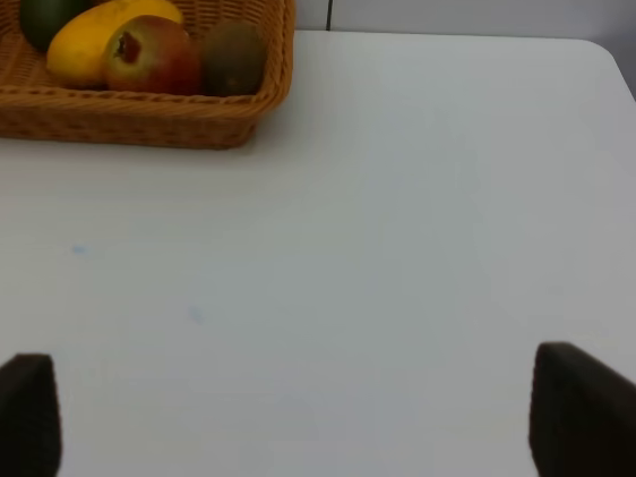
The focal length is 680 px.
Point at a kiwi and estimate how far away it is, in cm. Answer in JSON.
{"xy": [232, 49], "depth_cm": 55.2}
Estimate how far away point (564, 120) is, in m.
0.59
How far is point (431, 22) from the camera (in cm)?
67.1
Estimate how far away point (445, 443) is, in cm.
39.2
